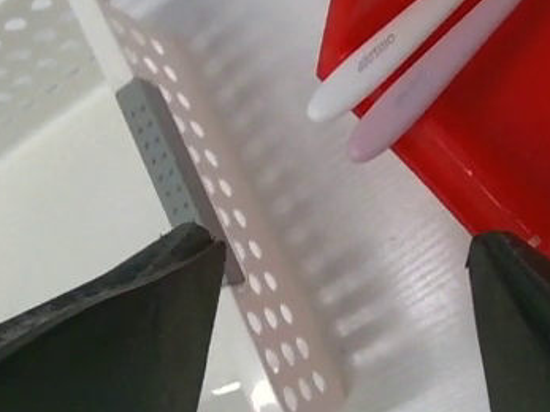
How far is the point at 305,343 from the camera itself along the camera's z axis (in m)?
0.283

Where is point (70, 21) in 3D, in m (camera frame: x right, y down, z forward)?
(-0.086, -0.079, 0.298)

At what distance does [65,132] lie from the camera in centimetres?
36.0

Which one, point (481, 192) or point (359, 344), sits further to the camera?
point (359, 344)

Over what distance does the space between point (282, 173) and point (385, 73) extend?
3.35 inches

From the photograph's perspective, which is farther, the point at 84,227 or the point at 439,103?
the point at 84,227

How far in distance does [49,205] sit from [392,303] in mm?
184

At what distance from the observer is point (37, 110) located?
0.348m

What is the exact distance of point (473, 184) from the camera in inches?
9.26

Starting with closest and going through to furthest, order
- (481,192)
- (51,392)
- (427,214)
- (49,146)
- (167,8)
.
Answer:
(51,392), (481,192), (427,214), (167,8), (49,146)

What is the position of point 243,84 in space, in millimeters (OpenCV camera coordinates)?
(-14, -57, 320)

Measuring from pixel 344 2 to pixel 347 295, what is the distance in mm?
128

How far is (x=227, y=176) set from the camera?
0.299 m

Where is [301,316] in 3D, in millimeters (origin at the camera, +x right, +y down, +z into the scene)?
(12, 46, 292)

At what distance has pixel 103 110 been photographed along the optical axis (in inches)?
13.80

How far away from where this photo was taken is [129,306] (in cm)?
9.9

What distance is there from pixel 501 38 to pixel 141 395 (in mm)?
220

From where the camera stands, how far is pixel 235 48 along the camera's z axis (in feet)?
1.055

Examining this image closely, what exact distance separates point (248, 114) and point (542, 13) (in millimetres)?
137

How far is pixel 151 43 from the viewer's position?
310 millimetres

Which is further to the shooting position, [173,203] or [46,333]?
[173,203]

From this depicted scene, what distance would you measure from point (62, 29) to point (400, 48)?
150mm

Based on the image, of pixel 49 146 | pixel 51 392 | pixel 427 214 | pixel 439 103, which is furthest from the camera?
pixel 49 146
